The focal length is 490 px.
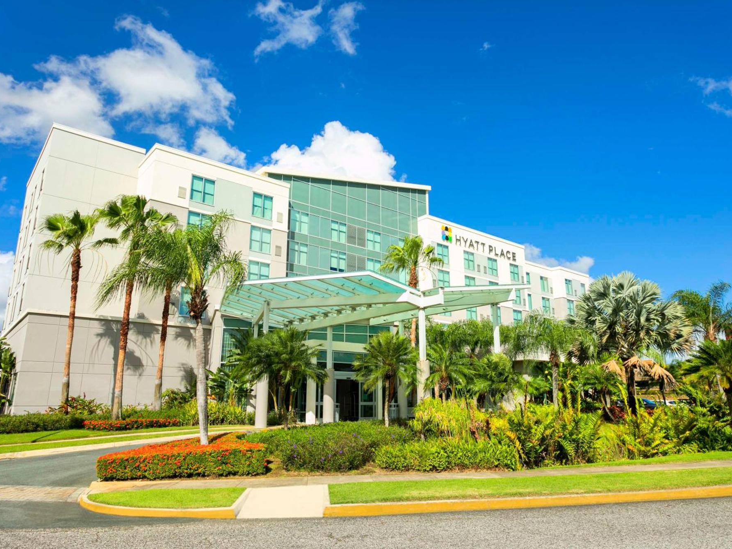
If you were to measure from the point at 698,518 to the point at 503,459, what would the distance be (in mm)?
5494

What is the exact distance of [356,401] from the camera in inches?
1353

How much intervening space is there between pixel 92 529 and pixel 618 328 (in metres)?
27.2

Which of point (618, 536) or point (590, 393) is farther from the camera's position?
point (590, 393)

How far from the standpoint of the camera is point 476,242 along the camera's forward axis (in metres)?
48.7

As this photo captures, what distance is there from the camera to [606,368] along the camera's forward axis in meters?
26.4

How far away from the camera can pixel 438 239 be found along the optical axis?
45026 mm

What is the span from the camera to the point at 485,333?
36.0 meters

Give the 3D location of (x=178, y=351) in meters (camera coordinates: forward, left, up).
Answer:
(30.62, 11.55, -4.77)

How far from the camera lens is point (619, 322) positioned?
91.3 feet

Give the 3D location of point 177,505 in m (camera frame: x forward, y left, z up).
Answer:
(9.12, 3.46, -4.25)

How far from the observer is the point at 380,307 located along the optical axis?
86.6ft

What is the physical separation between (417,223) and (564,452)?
3251 centimetres

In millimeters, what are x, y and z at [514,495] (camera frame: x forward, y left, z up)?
(9447, -2842, -4228)

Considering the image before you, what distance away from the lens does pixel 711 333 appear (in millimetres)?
31640

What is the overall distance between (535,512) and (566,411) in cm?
678

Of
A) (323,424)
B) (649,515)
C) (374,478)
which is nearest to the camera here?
(649,515)

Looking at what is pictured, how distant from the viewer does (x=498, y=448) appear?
13.4 meters

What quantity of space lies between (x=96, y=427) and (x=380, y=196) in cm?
2784

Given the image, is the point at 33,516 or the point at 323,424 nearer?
the point at 33,516

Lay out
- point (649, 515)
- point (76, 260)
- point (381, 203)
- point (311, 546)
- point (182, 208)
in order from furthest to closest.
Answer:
point (381, 203) > point (182, 208) > point (76, 260) > point (649, 515) > point (311, 546)

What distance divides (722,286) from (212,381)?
107ft

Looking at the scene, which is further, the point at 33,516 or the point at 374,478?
the point at 374,478
